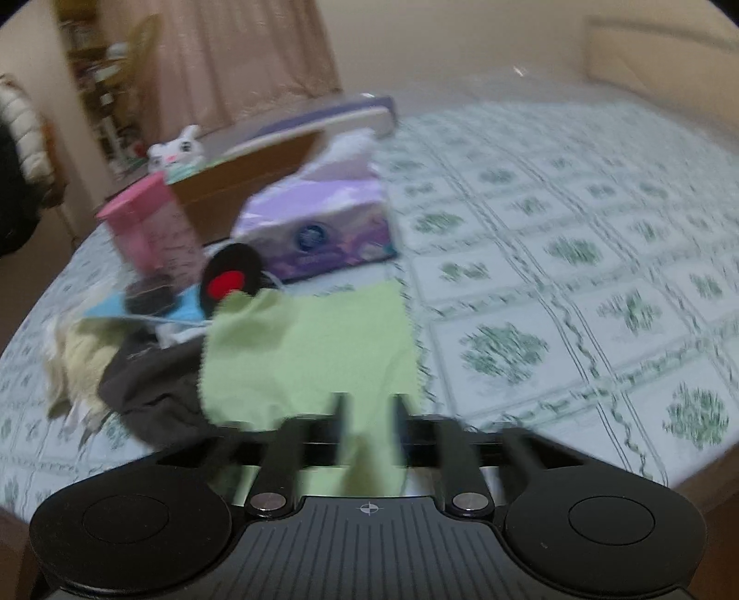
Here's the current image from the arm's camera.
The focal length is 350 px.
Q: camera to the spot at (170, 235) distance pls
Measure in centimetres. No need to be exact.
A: 31
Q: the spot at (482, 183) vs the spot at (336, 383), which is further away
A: spot at (482, 183)
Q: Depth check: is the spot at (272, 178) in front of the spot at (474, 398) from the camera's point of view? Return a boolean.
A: False
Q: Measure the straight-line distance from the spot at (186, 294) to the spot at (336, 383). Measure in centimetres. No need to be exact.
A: 20
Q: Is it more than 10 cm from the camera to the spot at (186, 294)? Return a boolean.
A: True
